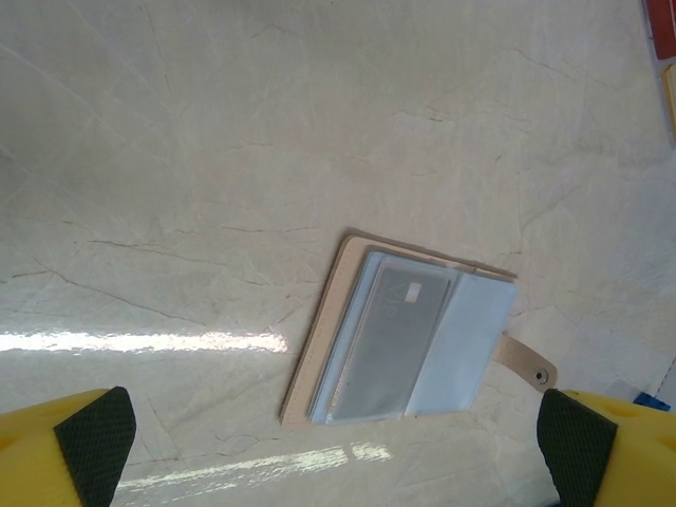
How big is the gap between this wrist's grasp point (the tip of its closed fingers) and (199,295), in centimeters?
9.3

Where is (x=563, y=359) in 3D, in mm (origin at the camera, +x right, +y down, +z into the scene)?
(212, 96, 377)

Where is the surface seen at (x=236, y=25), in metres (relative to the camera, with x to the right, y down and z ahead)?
(-0.033, -0.078, 0.140)

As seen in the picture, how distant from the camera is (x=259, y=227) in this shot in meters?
0.170

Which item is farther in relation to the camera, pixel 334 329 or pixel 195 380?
pixel 334 329

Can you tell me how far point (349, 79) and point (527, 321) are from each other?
24.0cm

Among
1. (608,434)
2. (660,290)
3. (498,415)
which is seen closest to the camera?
(608,434)

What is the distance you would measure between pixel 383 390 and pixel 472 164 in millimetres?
135

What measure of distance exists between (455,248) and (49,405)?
20.8cm

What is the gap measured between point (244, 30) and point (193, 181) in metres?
0.055

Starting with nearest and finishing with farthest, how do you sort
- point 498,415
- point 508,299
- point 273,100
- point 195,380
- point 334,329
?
point 273,100, point 195,380, point 334,329, point 508,299, point 498,415

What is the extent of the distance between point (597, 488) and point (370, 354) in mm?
148

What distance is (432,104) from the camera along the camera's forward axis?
0.645 feet

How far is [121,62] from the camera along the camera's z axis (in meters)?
0.127

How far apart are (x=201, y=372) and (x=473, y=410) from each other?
0.227 metres

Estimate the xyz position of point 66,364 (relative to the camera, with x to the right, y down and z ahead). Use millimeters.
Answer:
(-95, 39, 147)

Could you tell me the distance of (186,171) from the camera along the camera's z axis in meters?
0.148

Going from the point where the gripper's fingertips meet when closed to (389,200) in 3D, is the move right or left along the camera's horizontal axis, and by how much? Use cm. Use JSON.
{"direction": "right", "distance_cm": 2.7}

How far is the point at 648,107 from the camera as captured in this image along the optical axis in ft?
1.004

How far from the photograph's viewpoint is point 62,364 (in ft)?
0.481

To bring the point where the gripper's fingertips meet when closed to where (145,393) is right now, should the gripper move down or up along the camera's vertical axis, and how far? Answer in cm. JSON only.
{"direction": "down", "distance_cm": 2.1}

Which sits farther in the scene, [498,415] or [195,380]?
[498,415]

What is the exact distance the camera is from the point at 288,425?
0.216 metres

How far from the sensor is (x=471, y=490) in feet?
1.195

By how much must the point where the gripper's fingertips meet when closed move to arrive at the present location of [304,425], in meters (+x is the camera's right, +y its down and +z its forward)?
(-0.015, 0.057, 0.130)

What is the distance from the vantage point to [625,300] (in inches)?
16.15

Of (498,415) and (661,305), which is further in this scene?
(661,305)
